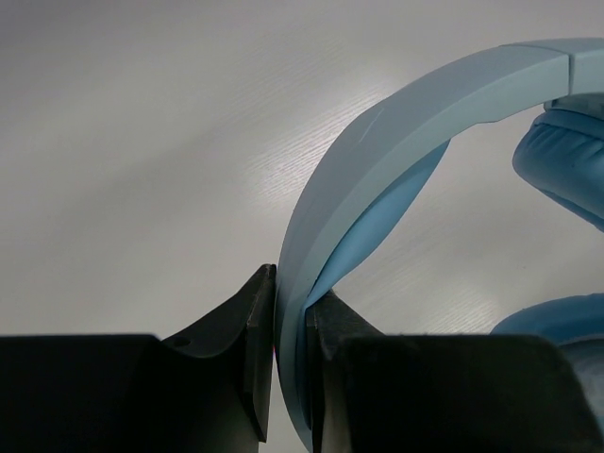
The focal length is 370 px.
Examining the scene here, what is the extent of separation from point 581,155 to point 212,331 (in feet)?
0.391

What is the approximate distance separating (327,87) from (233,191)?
0.522ft

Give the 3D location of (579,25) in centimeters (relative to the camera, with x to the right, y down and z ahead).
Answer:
(33.8, -25.4, 45.0)

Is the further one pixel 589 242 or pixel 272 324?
pixel 589 242

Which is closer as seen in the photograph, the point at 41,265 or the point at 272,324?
the point at 272,324

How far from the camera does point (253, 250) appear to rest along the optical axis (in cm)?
38.3

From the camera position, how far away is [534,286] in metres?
0.398

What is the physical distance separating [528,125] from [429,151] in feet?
1.378

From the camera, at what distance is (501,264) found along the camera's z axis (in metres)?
0.399

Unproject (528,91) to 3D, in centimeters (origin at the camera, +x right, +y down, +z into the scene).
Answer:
(5.2, -3.3, 8.5)

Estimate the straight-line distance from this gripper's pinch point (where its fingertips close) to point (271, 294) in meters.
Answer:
0.034

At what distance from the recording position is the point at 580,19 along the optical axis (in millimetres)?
451

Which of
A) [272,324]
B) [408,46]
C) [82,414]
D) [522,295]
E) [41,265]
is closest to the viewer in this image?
[82,414]

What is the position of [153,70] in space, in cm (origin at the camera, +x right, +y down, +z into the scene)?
(-16.7, -17.8, 40.5)

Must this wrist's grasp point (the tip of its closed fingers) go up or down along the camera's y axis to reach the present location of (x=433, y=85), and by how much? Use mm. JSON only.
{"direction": "up", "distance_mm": 55}

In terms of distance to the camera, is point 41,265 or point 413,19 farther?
point 413,19

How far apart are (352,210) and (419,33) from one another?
0.429 m

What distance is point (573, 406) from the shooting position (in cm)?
3.0

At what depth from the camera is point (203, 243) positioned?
1.248ft

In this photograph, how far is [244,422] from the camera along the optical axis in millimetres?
73

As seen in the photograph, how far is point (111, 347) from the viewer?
3.3 centimetres

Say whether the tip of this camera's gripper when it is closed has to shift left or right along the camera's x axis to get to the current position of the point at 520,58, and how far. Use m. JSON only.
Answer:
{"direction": "right", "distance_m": 0.058}

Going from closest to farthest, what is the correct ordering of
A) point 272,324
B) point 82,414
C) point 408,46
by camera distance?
1. point 82,414
2. point 272,324
3. point 408,46

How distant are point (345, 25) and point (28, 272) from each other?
43.3 cm

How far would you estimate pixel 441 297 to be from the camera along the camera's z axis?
0.390m

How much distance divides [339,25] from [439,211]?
24.5 cm

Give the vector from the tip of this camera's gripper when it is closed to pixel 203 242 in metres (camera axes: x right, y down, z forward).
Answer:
(-0.099, -0.006, 0.231)
